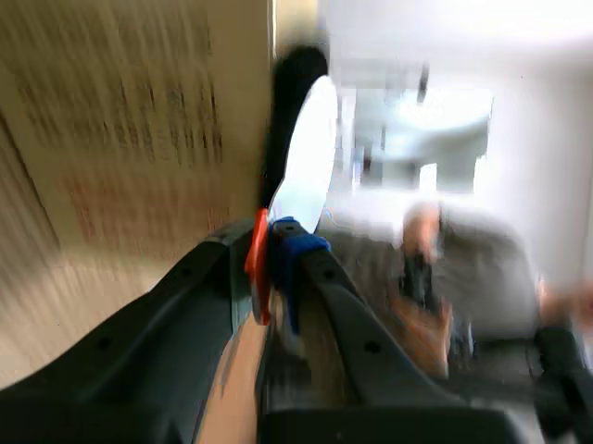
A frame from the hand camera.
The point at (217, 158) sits 0.124 meters from the camera.
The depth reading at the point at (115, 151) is 0.131 meters.
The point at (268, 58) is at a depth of 0.102 meters.
